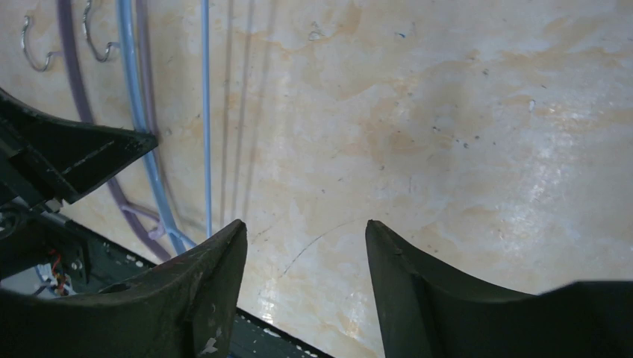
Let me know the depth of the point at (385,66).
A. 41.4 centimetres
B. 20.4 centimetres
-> B
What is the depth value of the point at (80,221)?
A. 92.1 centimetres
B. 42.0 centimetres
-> B
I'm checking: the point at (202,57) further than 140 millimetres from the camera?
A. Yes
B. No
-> A
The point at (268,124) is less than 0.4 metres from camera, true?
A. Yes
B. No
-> A
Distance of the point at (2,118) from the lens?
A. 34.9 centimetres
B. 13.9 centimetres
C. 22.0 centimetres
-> C
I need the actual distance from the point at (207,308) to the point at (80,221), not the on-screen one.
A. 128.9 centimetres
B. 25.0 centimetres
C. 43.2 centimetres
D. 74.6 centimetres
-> C
